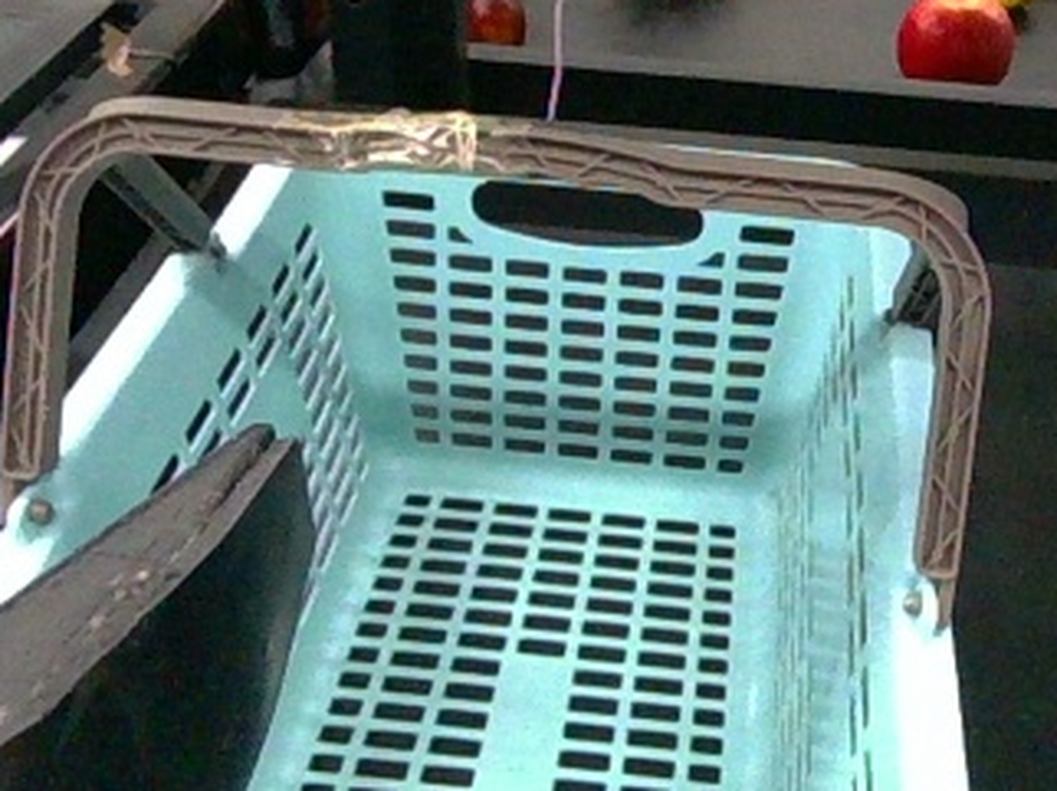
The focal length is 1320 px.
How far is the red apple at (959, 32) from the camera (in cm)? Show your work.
True size ≈ 9.4 cm
Edges: (901, 27), (1016, 37)
Apparent size = √((1016 - 901)² + (37 - 27)²) = 115 px
Depth = focal length · true size / apparent size = 1320 · 9.4 / 115 = 107.9 cm
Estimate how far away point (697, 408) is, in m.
0.663
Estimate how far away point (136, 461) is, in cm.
44.1
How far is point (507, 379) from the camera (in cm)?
65.9
